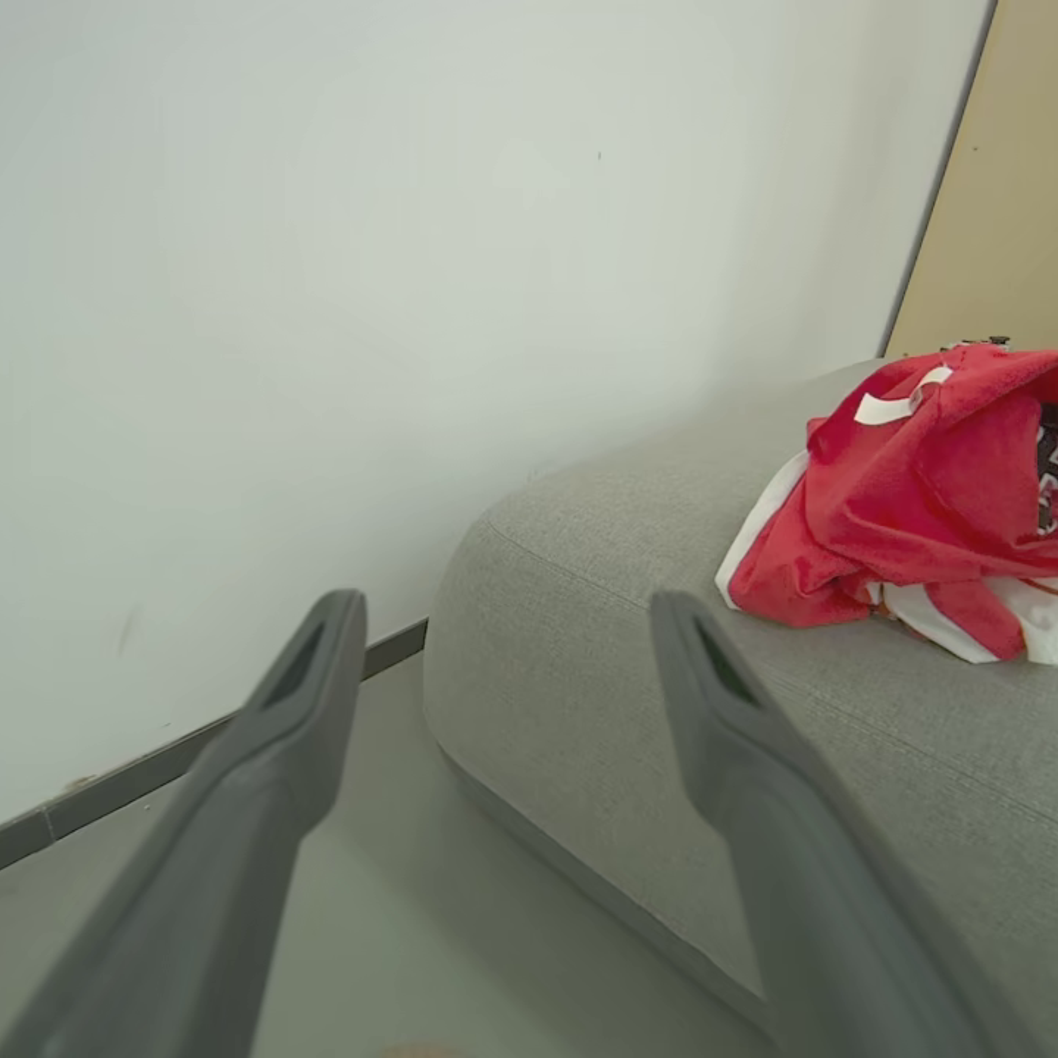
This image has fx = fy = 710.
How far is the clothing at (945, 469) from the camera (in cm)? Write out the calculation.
Actual size ≈ 17.1 cm
Opposite edges: (915, 629), (970, 345)
Size in pixels = sqrt((970 - 915)^2 + (629 - 345)^2) = 289 px
Depth = focal length * actual size / size in pixels = 710 * 17.1 / 289 = 42.0 cm
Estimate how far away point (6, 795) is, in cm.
62.7
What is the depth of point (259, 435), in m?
0.680
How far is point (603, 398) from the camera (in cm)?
108.7
